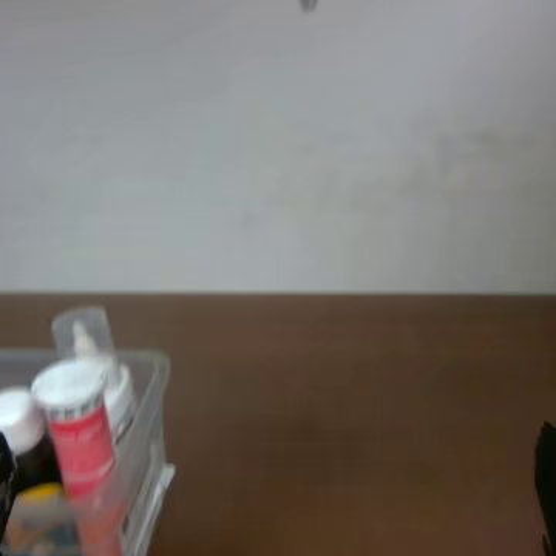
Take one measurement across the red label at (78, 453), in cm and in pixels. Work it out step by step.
Actual size ≈ 2.5 cm
Edge pixels: (58, 459), (111, 446)
Apparent size = √((111 − 58)² + (459 − 446)²) = 55 px
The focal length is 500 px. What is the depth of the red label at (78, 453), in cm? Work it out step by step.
Distance from the camera = focal length × actual size ÷ apparent size = 500 × 2.5 ÷ 55 = 22.7 cm
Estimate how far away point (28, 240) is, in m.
0.66
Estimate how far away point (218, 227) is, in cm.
63.6
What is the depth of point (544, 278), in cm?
62.7
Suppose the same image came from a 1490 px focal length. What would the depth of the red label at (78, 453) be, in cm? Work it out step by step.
Distance from the camera = focal length × actual size ÷ apparent size = 1490 × 2.5 ÷ 55 = 67.7 cm
